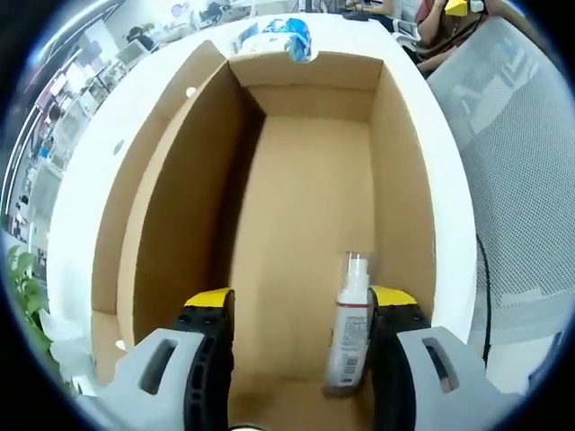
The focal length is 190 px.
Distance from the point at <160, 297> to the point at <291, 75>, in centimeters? Approximately 22 cm.
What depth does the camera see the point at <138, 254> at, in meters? Close to 0.08 m.
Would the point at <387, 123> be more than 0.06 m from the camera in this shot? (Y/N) Y.
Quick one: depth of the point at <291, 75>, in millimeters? 155 mm, roughly.
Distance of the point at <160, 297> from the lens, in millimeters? Looks like 94 mm.
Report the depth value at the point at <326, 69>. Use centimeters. Roughly 14 cm.
